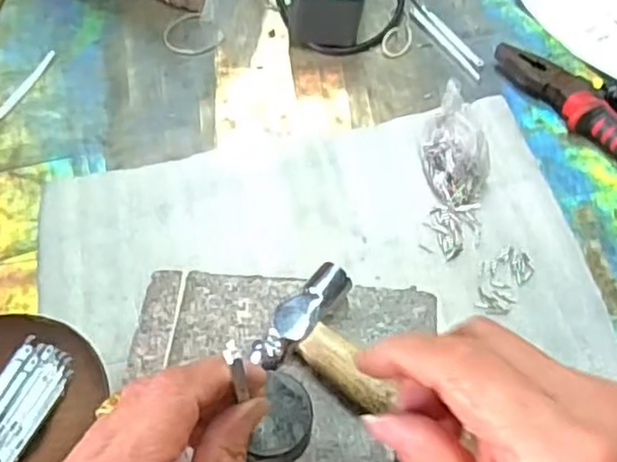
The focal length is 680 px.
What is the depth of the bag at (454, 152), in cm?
46.2
